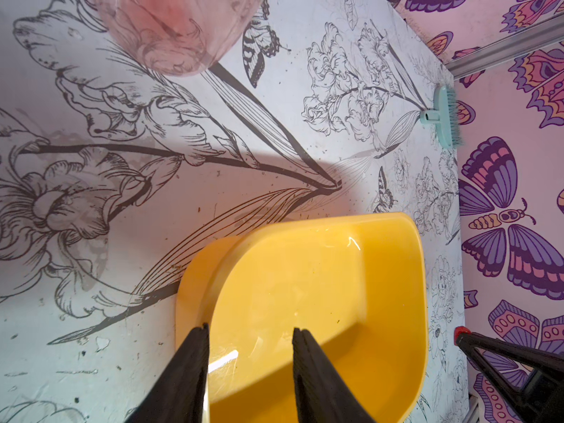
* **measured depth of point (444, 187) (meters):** 0.521
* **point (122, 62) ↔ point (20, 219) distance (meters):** 0.098
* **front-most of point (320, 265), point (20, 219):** point (20, 219)
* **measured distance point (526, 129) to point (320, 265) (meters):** 0.596
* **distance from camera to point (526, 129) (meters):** 0.553
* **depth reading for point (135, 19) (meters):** 0.136
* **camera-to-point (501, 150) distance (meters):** 0.577
